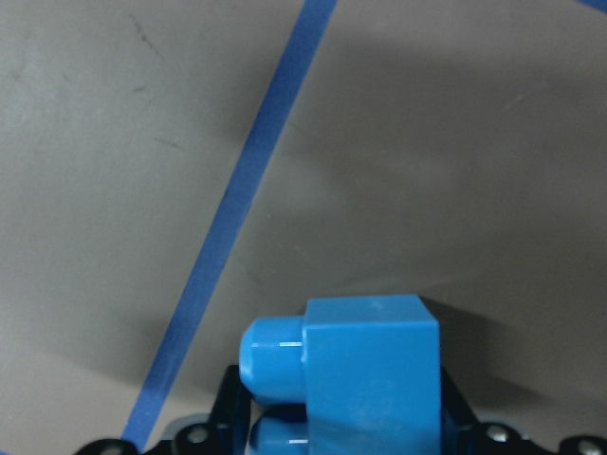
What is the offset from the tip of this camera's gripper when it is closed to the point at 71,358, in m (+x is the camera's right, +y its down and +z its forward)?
(-0.099, -0.009, 0.002)

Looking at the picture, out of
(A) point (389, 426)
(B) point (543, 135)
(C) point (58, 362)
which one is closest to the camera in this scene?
(A) point (389, 426)

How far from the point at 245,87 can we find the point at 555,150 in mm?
104

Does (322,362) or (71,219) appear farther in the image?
(71,219)

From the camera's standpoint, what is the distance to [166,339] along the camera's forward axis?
159 millimetres

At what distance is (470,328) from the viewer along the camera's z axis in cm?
15.1

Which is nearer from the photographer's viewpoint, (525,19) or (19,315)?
(525,19)

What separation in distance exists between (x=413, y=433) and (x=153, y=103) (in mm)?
133

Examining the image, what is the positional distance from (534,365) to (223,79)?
144 millimetres

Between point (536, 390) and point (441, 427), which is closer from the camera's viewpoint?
point (441, 427)

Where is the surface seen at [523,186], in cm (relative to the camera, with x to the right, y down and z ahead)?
(7.2, -1.4, 14.5)

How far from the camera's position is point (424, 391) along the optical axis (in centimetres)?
12.0

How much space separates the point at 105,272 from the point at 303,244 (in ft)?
0.238

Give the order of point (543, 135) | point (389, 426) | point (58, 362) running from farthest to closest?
point (58, 362), point (543, 135), point (389, 426)

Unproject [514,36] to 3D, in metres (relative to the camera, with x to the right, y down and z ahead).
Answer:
(0.067, -0.062, 0.141)

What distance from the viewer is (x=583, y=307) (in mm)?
147

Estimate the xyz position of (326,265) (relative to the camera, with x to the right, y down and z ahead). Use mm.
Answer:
(7, 13, 152)

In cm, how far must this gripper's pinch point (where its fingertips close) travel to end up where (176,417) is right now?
6.1

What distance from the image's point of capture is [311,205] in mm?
151

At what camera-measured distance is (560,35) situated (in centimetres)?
14.0

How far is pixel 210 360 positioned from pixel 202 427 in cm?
4.5

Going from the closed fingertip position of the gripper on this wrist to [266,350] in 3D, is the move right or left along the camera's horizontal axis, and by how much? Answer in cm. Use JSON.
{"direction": "left", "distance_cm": 2.4}

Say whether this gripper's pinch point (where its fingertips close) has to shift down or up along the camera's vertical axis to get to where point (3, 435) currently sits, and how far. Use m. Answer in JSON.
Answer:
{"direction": "down", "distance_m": 0.022}

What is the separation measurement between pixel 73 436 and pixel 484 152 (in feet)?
0.593

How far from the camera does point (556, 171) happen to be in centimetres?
14.4

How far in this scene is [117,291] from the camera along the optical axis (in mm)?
159

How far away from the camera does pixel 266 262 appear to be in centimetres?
15.4
